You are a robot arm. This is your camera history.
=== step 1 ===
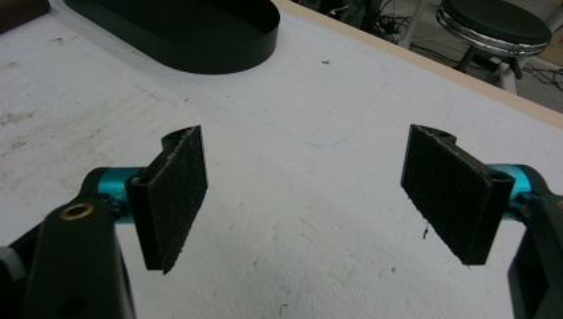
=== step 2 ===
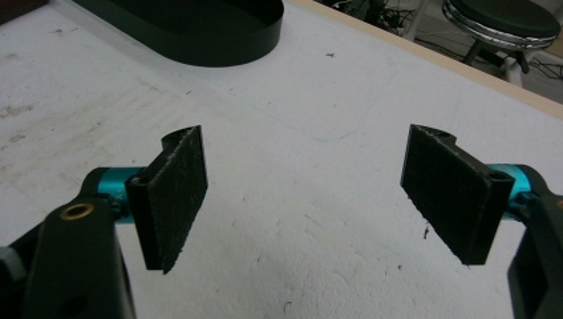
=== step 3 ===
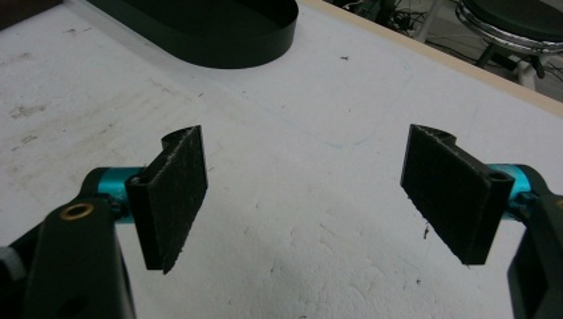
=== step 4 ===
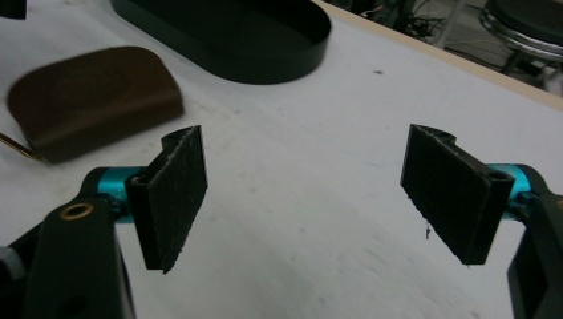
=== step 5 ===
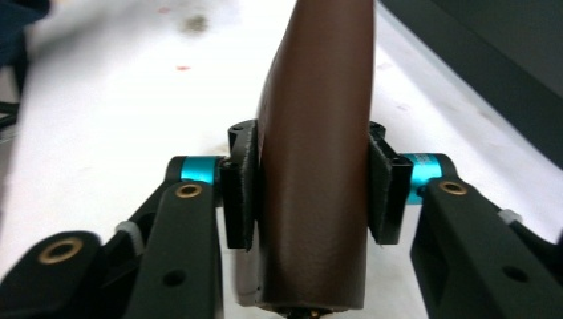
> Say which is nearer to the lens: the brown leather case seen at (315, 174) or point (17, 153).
the brown leather case seen at (315, 174)
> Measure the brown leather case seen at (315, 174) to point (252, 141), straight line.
2.7cm
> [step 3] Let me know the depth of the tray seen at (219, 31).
31.8cm
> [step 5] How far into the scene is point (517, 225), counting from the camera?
7.2cm
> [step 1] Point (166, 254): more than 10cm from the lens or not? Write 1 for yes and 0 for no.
0
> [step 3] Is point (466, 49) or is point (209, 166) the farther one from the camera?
point (466, 49)
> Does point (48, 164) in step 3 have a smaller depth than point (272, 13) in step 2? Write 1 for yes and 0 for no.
1
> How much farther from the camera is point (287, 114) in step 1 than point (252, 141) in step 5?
15.9cm
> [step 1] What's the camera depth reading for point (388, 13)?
189.9cm
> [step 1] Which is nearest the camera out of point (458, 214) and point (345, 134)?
point (458, 214)
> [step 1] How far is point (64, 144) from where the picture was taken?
20.8cm
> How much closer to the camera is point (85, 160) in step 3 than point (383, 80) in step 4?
10.6cm
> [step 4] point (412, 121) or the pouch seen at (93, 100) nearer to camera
the pouch seen at (93, 100)
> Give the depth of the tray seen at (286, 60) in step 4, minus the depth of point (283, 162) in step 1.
3.6cm
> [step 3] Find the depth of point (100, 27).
29.5cm
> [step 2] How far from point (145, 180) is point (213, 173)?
12.6cm
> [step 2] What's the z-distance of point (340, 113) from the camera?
25.9cm
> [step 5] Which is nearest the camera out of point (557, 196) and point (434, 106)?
point (557, 196)
